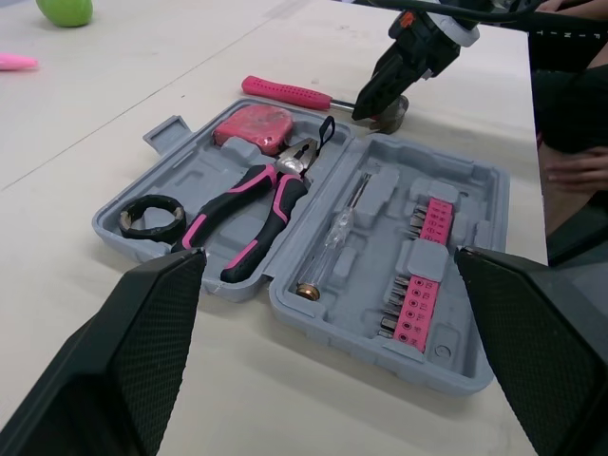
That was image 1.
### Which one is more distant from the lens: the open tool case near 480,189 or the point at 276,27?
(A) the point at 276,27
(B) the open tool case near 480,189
A

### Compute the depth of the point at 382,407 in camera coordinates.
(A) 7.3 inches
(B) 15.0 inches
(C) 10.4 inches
A

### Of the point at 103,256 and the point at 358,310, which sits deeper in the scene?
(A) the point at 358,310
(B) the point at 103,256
B

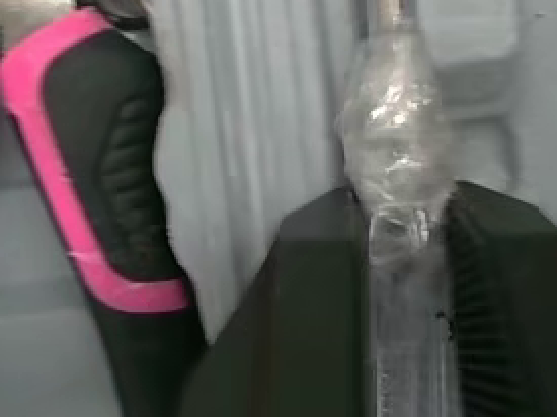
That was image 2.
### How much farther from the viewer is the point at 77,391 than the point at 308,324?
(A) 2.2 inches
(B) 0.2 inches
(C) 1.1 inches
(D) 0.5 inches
A

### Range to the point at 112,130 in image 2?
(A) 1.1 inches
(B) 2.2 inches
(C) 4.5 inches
C

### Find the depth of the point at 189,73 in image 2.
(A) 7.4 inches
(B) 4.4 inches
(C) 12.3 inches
B

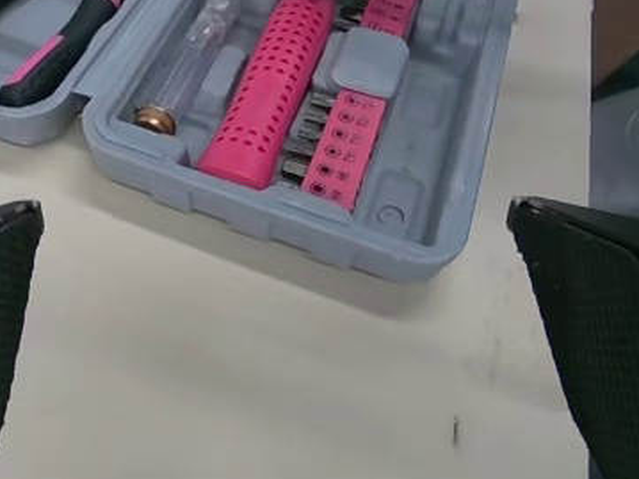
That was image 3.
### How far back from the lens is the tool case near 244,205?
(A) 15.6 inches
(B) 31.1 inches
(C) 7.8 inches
C

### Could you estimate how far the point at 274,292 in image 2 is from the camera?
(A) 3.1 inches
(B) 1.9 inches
A

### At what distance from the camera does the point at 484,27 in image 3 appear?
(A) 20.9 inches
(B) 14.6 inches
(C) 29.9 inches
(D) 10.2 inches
D

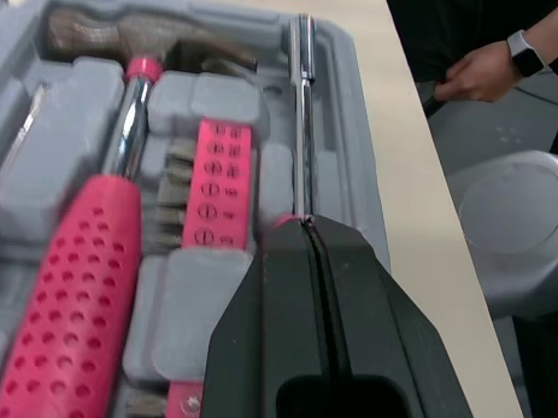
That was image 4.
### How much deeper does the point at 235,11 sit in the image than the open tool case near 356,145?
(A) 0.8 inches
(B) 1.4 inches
B

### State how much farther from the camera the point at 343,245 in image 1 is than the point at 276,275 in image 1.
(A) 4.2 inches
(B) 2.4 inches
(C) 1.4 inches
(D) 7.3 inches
C

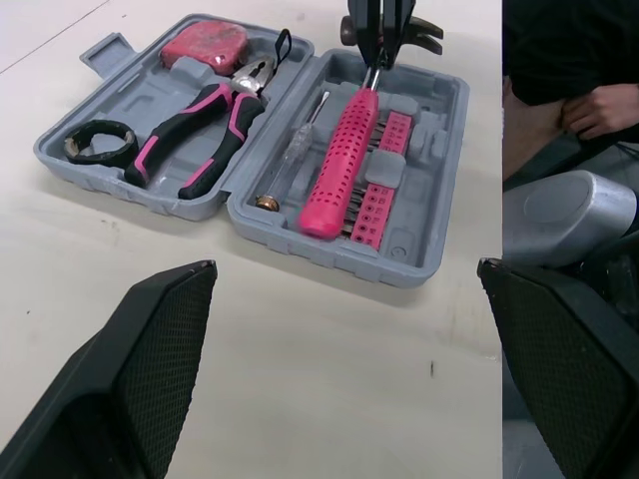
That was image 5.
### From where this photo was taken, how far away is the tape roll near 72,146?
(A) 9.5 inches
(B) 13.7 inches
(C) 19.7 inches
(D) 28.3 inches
A

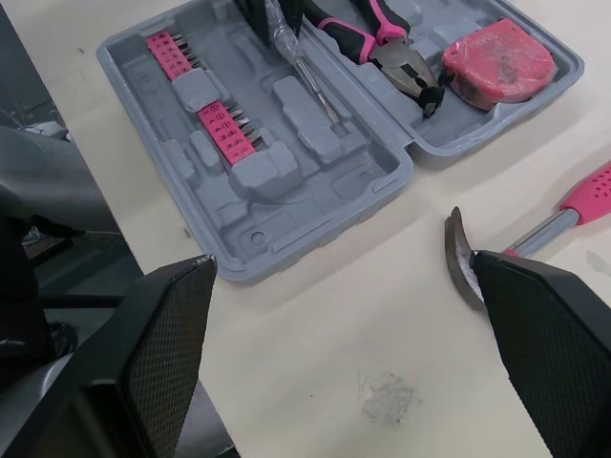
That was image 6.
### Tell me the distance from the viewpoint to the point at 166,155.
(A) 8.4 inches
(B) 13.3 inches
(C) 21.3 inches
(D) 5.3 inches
A

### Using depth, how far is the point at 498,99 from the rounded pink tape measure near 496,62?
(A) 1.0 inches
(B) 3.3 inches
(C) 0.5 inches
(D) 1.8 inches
A

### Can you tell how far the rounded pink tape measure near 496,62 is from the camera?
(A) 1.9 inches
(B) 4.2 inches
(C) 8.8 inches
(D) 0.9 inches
C

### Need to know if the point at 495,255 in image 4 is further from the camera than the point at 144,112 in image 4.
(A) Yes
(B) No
A

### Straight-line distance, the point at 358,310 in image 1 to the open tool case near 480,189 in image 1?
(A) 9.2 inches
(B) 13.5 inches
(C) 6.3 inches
C

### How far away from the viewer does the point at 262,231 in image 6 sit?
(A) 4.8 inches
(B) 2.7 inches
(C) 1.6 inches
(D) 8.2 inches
D

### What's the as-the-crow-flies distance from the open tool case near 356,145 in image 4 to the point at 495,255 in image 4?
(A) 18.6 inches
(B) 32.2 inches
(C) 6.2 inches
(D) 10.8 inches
C

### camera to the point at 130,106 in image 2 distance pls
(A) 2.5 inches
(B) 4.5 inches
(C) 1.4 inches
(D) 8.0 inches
B

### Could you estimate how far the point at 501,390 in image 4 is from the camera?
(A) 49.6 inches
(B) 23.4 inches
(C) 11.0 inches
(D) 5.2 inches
D

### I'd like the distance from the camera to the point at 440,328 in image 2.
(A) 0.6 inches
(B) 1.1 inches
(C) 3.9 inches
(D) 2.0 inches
C

